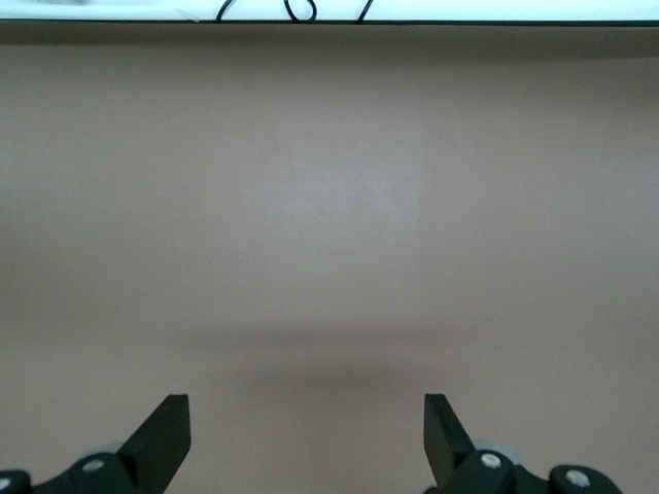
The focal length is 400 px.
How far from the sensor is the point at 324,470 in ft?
2.019

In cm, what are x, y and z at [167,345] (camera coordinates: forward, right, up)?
(61.5, -25.6, -14.5)

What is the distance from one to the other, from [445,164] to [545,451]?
1.554 feet

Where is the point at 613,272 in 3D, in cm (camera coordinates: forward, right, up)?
(61.7, 43.7, -3.2)

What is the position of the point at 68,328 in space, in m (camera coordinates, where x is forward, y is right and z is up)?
(0.614, -0.410, -0.120)

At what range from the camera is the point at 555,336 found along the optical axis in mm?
617

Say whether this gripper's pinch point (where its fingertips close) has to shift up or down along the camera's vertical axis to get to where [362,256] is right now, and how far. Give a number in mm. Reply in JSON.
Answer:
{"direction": "up", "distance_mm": 54}

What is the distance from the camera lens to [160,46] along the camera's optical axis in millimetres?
615

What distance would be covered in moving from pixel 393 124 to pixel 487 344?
37.1cm

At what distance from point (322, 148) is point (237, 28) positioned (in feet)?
0.757

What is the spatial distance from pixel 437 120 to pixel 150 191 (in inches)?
17.98

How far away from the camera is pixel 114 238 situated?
24.19 inches

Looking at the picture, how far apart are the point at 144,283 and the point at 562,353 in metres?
0.658

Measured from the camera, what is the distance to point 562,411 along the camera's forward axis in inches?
24.28

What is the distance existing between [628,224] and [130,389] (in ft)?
2.682

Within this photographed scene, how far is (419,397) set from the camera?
61.5cm

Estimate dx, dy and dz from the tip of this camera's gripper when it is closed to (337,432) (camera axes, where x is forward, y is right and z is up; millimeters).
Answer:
(451, 17, -218)

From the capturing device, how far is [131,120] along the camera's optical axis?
0.615 meters

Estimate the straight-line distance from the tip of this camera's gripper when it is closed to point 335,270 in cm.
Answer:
45.3

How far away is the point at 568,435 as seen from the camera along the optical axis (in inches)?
24.28

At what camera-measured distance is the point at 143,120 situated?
615mm

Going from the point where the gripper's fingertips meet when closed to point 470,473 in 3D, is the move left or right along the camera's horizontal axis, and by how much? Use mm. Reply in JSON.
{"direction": "right", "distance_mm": 45}
